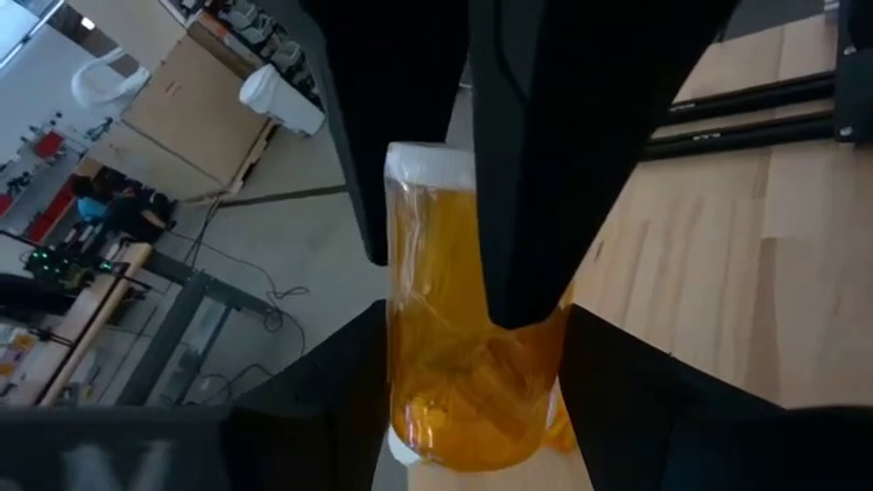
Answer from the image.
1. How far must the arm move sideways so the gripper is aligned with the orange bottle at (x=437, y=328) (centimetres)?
1.0 left
